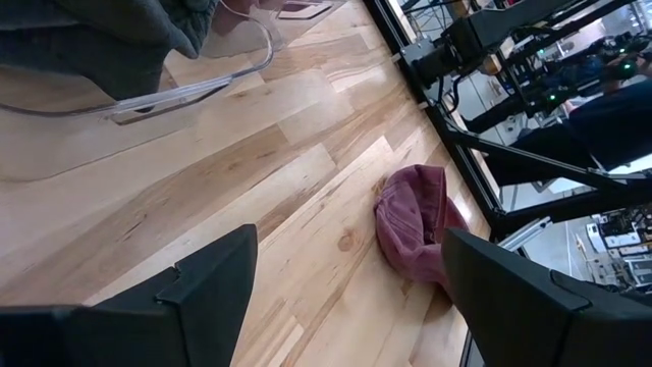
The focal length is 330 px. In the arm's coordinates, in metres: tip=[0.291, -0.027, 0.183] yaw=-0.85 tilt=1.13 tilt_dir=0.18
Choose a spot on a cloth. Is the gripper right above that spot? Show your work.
Cloth: at (418, 210)
Going straight down, the gripper lands at: (141, 311)
Gap right in the picture ≈ 0.318 m
Gap up in the picture ≈ 0.172 m
Picture right, in the arm's axes = (cos(yaw), sin(yaw)) = (cos(-0.85), sin(-0.85)) = (0.660, -0.751)
Picture up, in the arm's axes = (-sin(yaw), cos(yaw)) = (0.751, 0.660)
Move = gap right × picture right + gap up × picture up = 0.318 × (0.660, -0.751) + 0.172 × (0.751, 0.660) = (0.339, -0.125) m
Goal = tip + move = (0.291, -0.027) + (0.339, -0.125) = (0.630, -0.152) m
Distance to move = √(0.339² + (-0.125)²) = 0.361 m
Lined up (within 0.02 m)? 0.361 ≥ 0.02, so no
